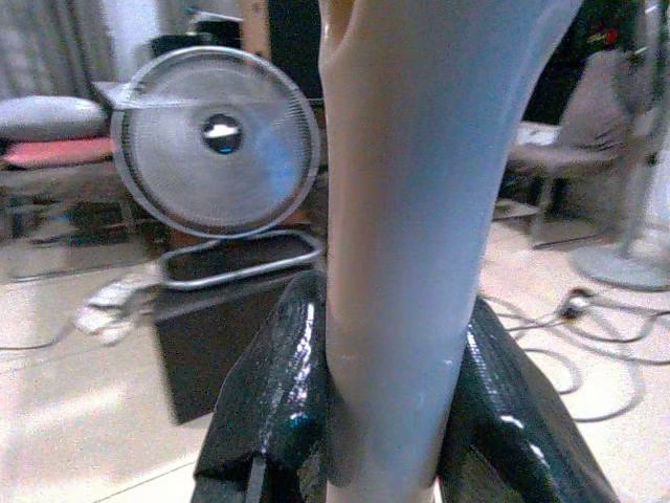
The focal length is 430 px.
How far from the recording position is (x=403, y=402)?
0.202 ft

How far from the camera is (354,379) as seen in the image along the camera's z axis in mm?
64

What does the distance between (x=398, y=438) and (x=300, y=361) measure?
1.8 centimetres

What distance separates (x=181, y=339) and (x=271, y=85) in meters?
0.58

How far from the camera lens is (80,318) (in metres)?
1.27

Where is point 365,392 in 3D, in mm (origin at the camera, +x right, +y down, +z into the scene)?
(4, 21, 63)

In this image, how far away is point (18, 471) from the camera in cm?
84.1

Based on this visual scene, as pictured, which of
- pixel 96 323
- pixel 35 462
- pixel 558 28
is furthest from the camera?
pixel 96 323

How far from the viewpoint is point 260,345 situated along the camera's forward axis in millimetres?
67

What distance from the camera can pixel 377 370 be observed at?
6.1 centimetres

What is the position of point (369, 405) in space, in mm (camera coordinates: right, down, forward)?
(5, 23, 64)

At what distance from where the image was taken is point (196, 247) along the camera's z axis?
1.07m

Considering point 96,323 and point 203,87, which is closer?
point 203,87

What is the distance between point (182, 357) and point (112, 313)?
51.6cm

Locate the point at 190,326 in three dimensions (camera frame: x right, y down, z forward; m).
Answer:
(-0.302, 0.152, 0.869)

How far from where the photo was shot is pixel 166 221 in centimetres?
88.2

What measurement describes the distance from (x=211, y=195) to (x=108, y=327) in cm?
60.6

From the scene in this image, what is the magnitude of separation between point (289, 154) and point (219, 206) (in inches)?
7.65

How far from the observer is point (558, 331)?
1255mm

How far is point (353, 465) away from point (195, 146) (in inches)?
35.99

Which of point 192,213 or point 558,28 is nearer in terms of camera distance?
point 558,28

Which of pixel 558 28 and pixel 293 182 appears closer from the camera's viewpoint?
pixel 558 28

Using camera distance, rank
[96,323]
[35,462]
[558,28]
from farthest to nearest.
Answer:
[96,323] > [35,462] > [558,28]
